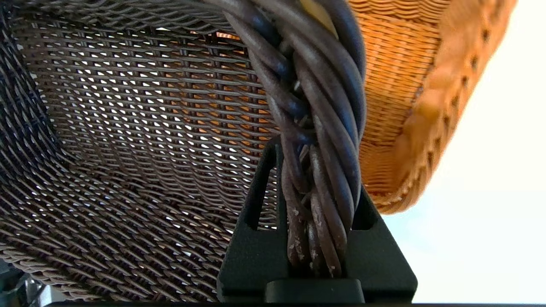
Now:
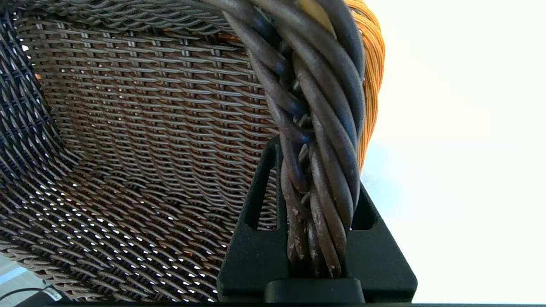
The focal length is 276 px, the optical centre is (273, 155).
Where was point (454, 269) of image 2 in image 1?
[514, 225]
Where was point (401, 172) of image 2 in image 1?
[475, 129]
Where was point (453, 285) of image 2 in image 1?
[510, 241]
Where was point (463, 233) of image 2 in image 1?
[531, 192]
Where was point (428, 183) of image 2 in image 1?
[501, 141]
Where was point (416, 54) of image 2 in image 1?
[515, 16]
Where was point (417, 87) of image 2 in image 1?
[509, 48]
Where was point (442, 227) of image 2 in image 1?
[509, 184]
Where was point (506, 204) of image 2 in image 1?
out of view
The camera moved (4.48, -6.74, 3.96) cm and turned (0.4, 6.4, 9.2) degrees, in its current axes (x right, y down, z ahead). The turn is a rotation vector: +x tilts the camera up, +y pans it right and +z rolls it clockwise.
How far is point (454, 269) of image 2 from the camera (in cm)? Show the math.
In image 1: (514, 225)
Lens distortion: small
Corrected for the turn = (514, 225) rotated by (-0.4, -6.4, -9.2) degrees = (472, 187)
Parallax in y = 187 − 269 = -82 px
Pixels from centre = 187 − 155 = 32 px
Depth = (focal length × move down − pixels from centre × move ahead) ÷ parallax = (276 × (-6.74) − 32 × 3.96) ÷ (-82) = (-1860.24 − 126.72) ÷ (-82) = -1986.96 ÷ (-82) = 24.2 cm
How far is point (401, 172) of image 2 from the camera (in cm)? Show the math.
In image 1: (475, 129)
Lens distortion: small
Corrected for the turn = (475, 129) rotated by (-0.4, -6.4, -9.2) degrees = (425, 105)
Parallax in y = 105 − 172 = -67 px
Pixels from centre = 105 − 155 = -50 px
Depth = (focal length × move down − pixels from centre × move ahead) ÷ parallax = (276 × (-6.74) − (-50) × 3.96) ÷ (-67) = (-1860.24 − (-198)) ÷ (-67) = -1662.24 ÷ (-67) = 24.8 cm
